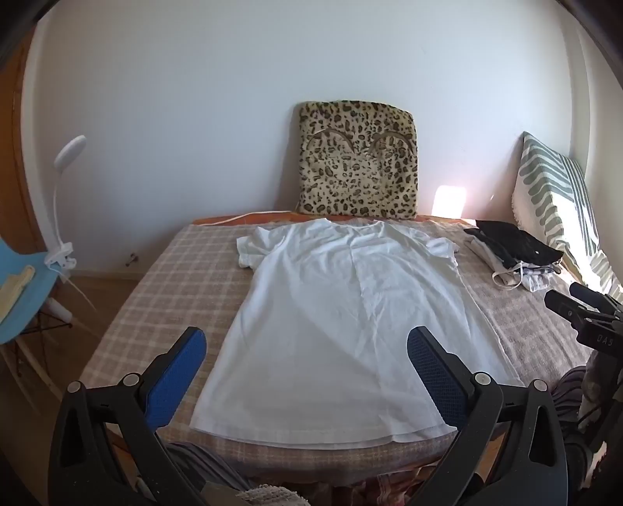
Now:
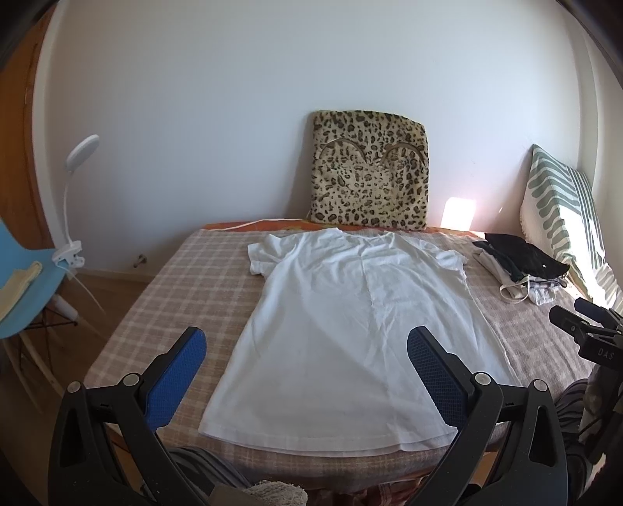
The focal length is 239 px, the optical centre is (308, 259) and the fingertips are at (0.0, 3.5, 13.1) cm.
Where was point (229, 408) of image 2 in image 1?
[220, 403]
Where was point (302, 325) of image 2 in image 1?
[292, 317]
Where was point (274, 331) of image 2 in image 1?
[263, 323]
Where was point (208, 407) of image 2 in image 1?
[199, 402]
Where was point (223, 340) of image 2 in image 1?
[213, 334]
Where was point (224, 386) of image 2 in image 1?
[213, 380]
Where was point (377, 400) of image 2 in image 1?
[369, 391]
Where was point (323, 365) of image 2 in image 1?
[313, 357]
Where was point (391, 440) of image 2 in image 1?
[384, 431]
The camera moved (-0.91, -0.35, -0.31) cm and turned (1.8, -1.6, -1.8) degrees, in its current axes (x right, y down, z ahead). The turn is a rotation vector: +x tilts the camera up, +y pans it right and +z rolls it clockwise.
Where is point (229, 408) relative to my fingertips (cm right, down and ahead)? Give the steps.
Match in image 1: (220, 403)
Lens distortion: too large to triangulate
Depth: about 22.6 cm
Right of the camera: about -9.0 cm
Down from the camera: about 17.2 cm
Offset = (right, down, depth) - fingertips = (-9.0, 17.2, 22.6) - (0.0, 3.5, 13.1) = (-9.0, 13.7, 9.5) cm
Between the fingers? no
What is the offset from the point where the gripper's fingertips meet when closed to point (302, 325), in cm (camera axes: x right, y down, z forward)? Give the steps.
Match in image 1: (292, 317)
Lens distortion: small
Corrected for the turn = (292, 317) rotated by (-1.8, 1.6, 1.8) degrees = (297, 324)
Shift in x = 297 - 302 = -5 px, too small to triangulate
Depth: about 34.4 cm
Right of the camera: about -0.8 cm
Down from the camera: about 9.7 cm
Offset = (right, down, depth) - fingertips = (-0.8, 9.7, 34.4) - (0.0, 3.5, 13.1) = (-0.8, 6.2, 21.3) cm
Between the fingers? no
